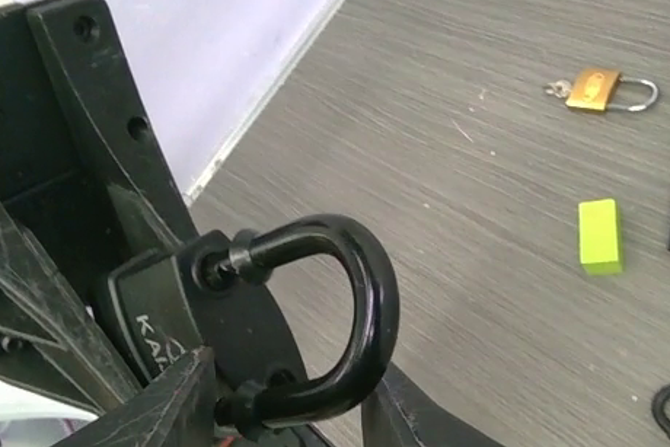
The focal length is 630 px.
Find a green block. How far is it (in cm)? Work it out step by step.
Location: (599, 210)
Edge pixels: (598, 200), (602, 274)
Apparent size = √((602 − 598)² + (274 − 200)²) = 74 px
True size ≈ 5.5 cm
Distance = focal length × true size / apparent size = 630 × 5.5 / 74 = 46.8 cm
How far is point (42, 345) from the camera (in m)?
0.187
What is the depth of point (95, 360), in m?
0.170
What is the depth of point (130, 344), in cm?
17.4
